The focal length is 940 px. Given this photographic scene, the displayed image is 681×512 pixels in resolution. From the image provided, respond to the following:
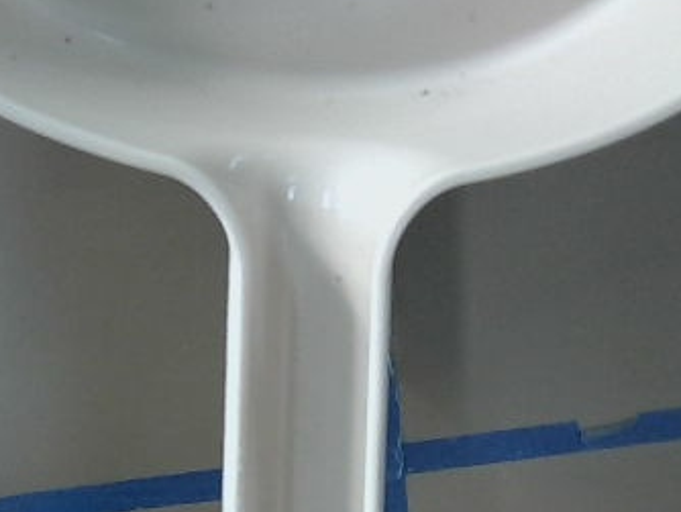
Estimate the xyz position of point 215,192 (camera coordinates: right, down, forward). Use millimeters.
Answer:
(-26, -13, 198)

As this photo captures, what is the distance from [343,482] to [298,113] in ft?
0.279

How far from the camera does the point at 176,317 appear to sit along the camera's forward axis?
241 mm

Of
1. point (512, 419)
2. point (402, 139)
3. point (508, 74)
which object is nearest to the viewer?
point (402, 139)

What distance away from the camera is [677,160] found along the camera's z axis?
24.6 cm

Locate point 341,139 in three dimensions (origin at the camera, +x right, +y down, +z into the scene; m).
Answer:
(0.000, -0.026, 0.212)

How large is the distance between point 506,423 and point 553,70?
9.2 cm

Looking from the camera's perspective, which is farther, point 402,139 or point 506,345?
point 506,345

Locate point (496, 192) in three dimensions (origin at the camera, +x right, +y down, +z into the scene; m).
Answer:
(0.039, -0.016, 0.243)

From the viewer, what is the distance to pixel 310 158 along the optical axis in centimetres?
20.6

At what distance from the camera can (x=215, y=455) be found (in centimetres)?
24.9

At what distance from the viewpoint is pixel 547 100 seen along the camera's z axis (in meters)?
0.224

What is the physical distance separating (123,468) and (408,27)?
0.135m

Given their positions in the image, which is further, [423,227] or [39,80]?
[423,227]

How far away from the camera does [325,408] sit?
196 millimetres

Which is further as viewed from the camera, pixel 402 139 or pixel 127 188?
pixel 127 188

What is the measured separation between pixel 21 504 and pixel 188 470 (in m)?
0.046

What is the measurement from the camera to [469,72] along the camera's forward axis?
234 mm

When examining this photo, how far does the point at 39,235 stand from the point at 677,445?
0.587 feet

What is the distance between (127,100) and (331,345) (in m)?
0.074

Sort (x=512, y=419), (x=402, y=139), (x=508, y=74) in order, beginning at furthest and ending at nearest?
1. (x=512, y=419)
2. (x=508, y=74)
3. (x=402, y=139)

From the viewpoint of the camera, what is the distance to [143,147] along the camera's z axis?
0.680 ft

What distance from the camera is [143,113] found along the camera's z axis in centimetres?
21.4
